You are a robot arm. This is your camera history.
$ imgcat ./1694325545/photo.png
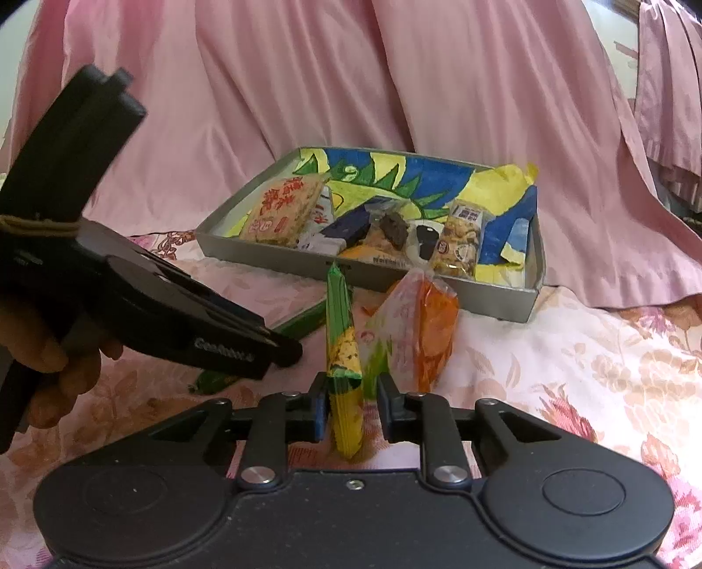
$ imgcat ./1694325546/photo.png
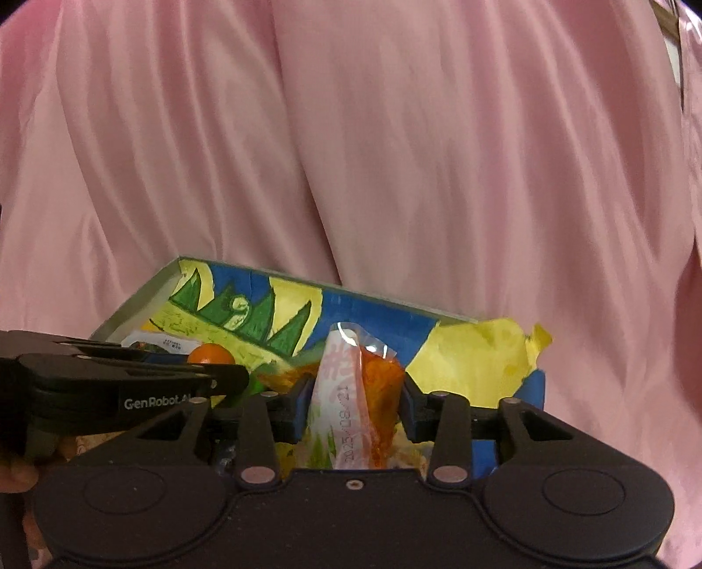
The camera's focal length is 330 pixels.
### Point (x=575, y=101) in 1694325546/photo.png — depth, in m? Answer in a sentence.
I'd say 0.163 metres.

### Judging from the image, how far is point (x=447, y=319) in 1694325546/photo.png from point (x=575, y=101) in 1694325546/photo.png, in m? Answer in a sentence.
They're about 0.198 metres apart.

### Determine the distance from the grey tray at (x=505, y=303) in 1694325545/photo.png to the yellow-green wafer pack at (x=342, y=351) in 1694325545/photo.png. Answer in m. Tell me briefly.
Looks like 0.161 metres.

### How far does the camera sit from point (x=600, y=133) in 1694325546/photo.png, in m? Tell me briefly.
Depth: 0.164 metres.

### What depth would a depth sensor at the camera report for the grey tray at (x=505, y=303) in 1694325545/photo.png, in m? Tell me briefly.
Close to 0.233 metres.

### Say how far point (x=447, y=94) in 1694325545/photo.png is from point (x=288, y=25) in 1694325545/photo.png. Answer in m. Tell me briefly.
Roughly 0.271 metres in a straight line.

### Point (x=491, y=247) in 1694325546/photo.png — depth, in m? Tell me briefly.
About 0.216 metres.

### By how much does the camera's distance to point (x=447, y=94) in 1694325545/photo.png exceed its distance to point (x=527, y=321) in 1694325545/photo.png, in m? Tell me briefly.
0.127 metres, approximately.

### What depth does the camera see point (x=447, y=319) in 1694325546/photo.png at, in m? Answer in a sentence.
It's roughly 0.242 metres from the lens.

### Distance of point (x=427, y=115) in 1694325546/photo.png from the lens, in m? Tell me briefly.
Around 0.191 metres.

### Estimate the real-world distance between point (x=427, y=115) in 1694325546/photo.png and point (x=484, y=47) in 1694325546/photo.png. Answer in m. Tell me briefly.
About 0.073 metres.

